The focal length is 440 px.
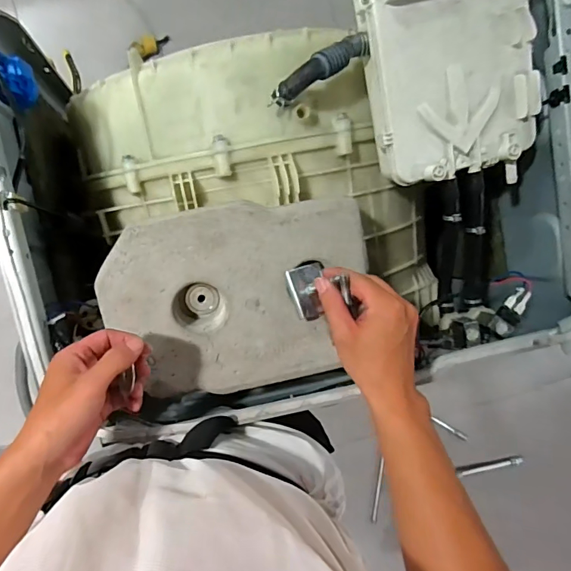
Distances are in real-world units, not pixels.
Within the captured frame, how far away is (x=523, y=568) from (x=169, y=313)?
60.53 inches

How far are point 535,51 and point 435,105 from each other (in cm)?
12.5

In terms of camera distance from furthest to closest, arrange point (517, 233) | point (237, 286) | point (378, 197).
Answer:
point (517, 233)
point (378, 197)
point (237, 286)

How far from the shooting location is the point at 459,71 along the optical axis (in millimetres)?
461

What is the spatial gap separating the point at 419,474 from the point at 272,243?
24.0 cm

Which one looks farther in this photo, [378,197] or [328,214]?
[378,197]

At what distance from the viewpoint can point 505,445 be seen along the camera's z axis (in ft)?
4.543

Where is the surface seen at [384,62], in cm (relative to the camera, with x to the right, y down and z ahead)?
(8.9, -20.9, 44.0)

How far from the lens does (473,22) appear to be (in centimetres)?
45.3

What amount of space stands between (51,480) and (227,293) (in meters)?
0.223

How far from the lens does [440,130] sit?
469 millimetres

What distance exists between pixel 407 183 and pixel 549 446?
1.299 metres

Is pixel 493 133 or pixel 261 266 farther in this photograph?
pixel 493 133

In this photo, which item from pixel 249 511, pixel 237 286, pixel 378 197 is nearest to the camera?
pixel 249 511

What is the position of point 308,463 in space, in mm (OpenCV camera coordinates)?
(20, 178, 434)

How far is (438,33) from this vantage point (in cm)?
44.4

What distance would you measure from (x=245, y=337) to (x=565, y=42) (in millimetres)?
424

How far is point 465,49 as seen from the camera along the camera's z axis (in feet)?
1.502

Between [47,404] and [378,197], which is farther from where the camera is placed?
[378,197]

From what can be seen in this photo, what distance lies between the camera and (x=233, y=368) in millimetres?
451

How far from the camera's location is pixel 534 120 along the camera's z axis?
496mm

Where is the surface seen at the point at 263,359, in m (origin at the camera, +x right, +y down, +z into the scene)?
(-0.026, 0.078, 0.455)

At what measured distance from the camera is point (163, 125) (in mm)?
478
